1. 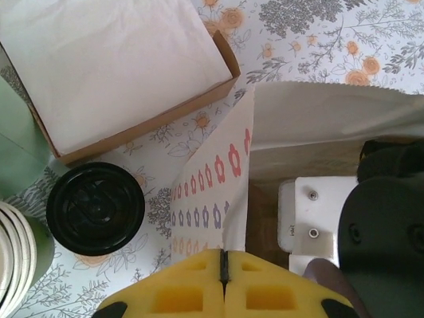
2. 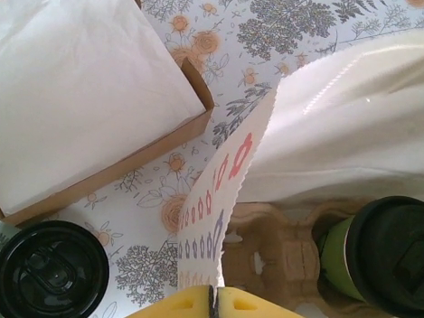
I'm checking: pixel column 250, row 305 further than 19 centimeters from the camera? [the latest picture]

no

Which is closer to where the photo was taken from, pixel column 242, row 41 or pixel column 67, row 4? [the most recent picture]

pixel column 67, row 4

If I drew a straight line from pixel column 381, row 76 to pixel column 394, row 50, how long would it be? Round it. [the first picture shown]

about 6 centimeters

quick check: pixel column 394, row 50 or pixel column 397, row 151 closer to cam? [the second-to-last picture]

pixel column 397, row 151

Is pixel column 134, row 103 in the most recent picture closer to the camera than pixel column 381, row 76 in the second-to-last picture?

yes

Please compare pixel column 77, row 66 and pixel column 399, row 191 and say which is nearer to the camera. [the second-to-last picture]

pixel column 399, row 191

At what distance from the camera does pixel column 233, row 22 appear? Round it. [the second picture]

about 44 centimeters

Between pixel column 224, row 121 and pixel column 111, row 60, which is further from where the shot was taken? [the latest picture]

pixel column 224, row 121

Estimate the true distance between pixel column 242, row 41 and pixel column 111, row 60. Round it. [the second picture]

about 17 centimeters

